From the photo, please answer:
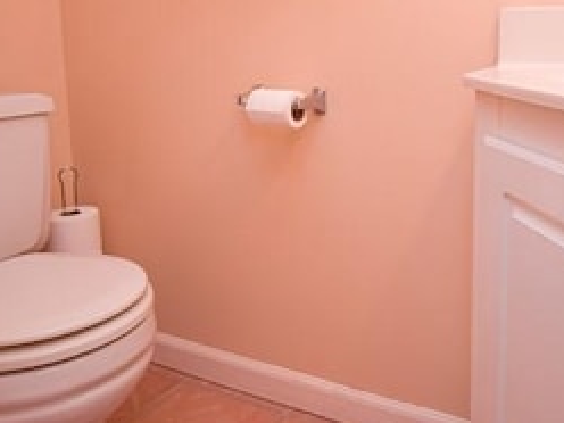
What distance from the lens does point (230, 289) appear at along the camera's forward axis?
5.17 ft

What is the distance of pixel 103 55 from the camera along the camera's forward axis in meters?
1.65

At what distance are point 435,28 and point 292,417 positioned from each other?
3.28 ft

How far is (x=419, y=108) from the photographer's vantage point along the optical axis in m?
1.11

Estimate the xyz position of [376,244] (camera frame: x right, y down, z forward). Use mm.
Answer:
(226, 71, 1271)

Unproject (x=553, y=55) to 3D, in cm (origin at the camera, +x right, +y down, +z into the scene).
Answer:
(51, -29, 91)

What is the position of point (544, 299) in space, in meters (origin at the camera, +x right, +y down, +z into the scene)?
(0.34, 0.11, 0.67)

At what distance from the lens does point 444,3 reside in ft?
3.34

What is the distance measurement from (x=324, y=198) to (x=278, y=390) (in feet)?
1.69

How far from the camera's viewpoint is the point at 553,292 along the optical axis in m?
0.64

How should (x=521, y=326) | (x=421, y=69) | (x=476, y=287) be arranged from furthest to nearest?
(x=421, y=69), (x=476, y=287), (x=521, y=326)

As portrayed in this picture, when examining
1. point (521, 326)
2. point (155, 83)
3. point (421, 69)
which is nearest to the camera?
point (521, 326)

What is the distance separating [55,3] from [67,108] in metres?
0.30

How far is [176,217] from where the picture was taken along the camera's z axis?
5.35 feet

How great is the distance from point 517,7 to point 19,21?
133 centimetres

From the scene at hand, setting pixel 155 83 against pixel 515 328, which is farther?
pixel 155 83

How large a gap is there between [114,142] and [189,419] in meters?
0.75

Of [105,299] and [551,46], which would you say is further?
[105,299]

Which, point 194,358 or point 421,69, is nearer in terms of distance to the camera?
point 421,69

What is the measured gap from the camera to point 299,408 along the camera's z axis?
4.94 feet

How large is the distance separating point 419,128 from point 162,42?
751 millimetres

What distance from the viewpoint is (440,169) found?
3.68ft

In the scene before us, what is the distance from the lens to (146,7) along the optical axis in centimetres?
151
